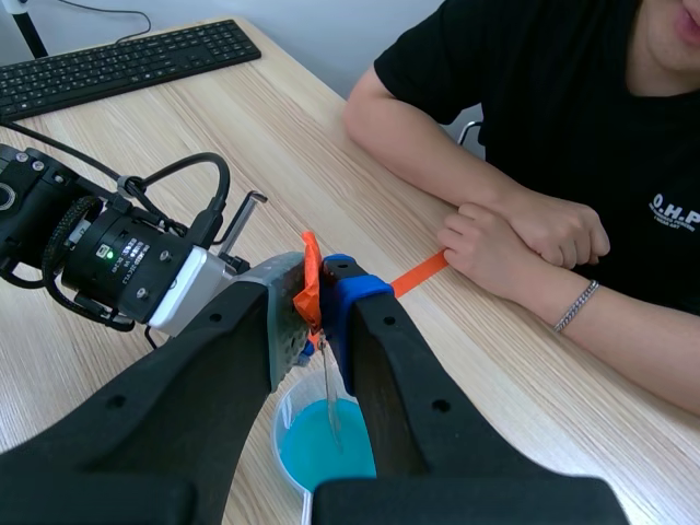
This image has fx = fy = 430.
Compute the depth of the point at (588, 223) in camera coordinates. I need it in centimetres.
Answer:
Around 46.8 centimetres.
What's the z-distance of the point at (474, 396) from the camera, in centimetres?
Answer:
Close to 41.1 centimetres.
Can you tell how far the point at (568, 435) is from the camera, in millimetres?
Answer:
It's about 395 millimetres away.
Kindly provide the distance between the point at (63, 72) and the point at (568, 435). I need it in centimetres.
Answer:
They're about 81.1 centimetres apart.
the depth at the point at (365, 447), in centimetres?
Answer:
Somewhere near 35.8 centimetres.
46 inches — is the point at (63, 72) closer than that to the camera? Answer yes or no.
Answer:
yes
